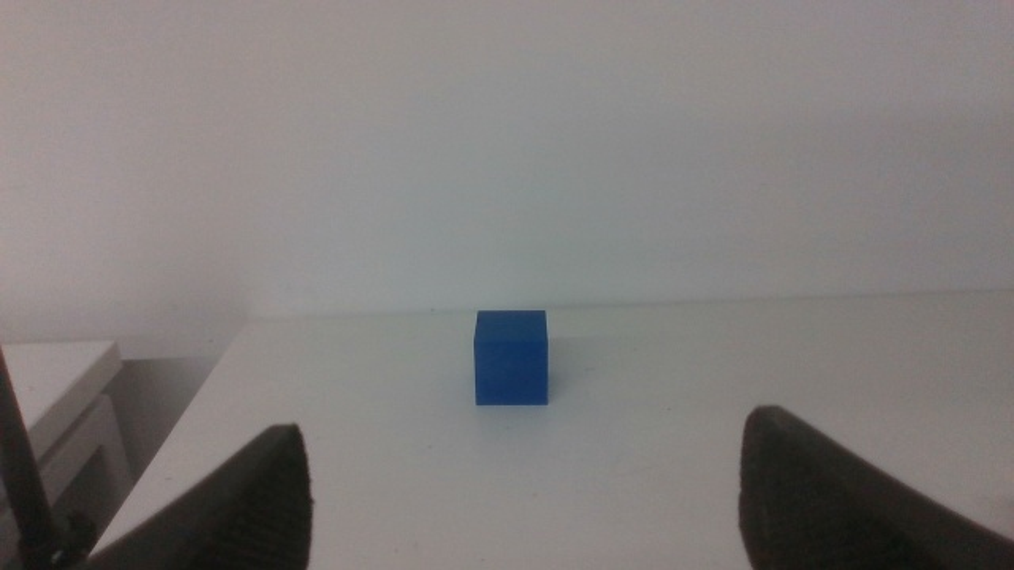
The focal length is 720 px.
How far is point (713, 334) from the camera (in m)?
0.601
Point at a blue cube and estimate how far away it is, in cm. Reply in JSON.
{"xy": [510, 357], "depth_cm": 48.6}
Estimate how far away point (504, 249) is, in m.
0.625
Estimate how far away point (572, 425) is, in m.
0.483
